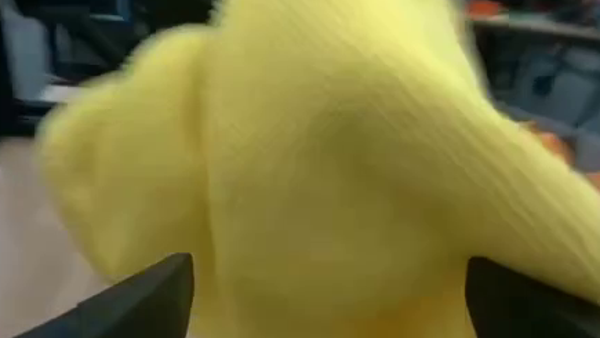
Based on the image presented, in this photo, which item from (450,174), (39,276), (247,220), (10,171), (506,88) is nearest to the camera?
(450,174)

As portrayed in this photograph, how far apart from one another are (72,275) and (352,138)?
34.7cm

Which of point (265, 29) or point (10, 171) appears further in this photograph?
point (10, 171)

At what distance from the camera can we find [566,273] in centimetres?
7.8

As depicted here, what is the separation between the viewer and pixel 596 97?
129.21 inches

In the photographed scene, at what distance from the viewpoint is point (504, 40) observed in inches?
142.40

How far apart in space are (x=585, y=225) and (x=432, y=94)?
0.111 ft

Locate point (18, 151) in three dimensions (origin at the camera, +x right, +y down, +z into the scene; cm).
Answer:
(-33.1, -2.1, 51.8)

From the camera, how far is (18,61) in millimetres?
535

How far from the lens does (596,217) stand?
7.6cm

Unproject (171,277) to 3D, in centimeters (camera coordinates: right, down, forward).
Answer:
(-2.6, 2.2, 8.7)

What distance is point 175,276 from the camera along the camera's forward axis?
90 mm

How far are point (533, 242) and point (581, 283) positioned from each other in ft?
0.03

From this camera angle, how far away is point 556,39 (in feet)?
10.45

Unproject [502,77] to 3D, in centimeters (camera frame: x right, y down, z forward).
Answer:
(163.8, -73.3, 368.7)

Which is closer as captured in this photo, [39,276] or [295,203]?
[295,203]

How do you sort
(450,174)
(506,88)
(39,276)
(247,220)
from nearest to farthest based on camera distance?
(450,174) → (247,220) → (39,276) → (506,88)

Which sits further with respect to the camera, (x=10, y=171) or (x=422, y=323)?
(x=10, y=171)

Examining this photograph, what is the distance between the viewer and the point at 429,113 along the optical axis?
8.1 cm

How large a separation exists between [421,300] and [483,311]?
0.055ft

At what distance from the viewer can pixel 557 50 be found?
3.70 metres

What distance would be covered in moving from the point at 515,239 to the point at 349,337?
0.06m

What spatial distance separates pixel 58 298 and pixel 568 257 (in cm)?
35.8
